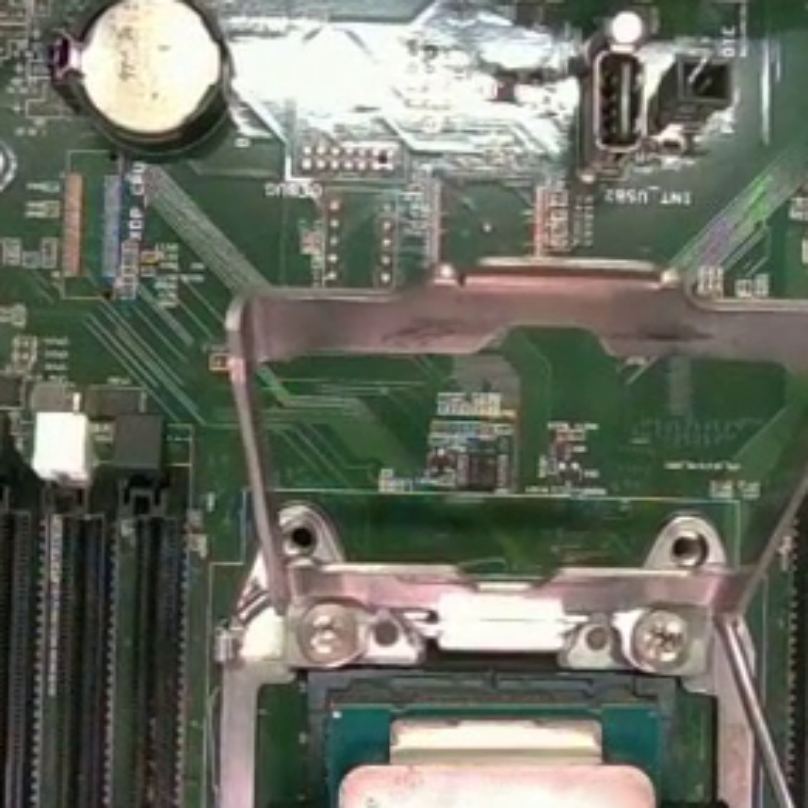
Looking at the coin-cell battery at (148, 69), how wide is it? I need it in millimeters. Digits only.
24
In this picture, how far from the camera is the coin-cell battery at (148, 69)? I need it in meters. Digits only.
0.158
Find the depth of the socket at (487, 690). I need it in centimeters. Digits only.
15.7
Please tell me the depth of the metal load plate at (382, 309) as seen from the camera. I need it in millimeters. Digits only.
162
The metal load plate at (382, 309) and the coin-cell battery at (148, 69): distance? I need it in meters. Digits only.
0.047
